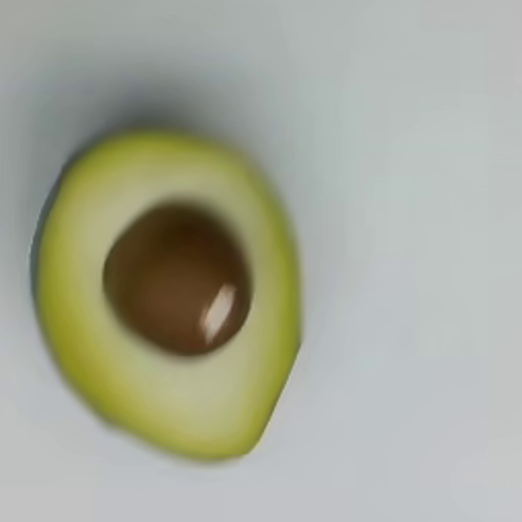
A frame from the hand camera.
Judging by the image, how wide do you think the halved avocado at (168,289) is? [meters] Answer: About 0.065 meters.
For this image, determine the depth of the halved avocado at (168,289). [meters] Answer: Around 0.284 meters.
